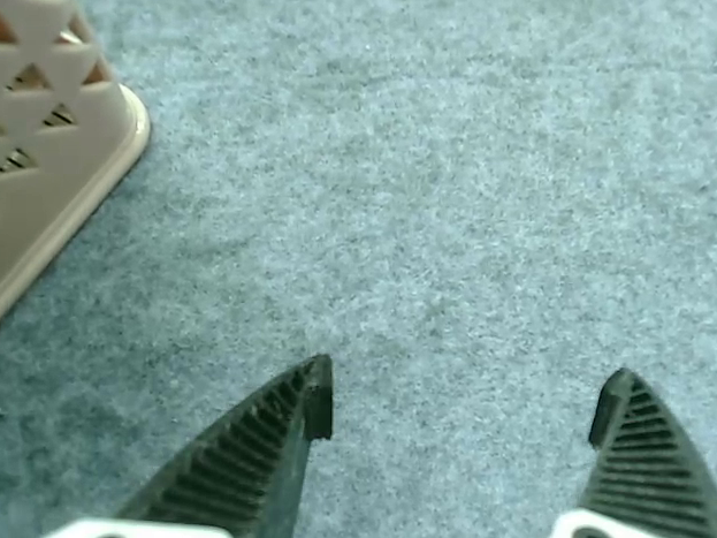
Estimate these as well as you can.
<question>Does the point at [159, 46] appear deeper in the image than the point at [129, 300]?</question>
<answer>yep</answer>
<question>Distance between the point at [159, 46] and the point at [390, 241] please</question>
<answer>0.112 m</answer>
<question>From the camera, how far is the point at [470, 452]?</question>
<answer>0.157 m</answer>
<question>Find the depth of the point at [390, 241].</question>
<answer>0.176 m</answer>
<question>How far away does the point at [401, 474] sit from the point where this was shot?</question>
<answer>0.154 m</answer>
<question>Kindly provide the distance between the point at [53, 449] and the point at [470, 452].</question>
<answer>0.121 m</answer>
